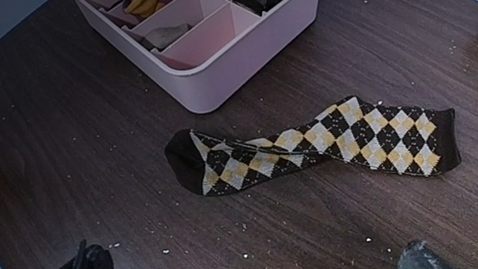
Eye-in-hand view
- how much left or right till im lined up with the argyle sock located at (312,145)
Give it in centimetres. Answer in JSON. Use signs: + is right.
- {"right_cm": 5.6}
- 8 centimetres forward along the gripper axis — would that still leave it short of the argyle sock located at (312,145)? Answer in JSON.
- {"estimate": true}
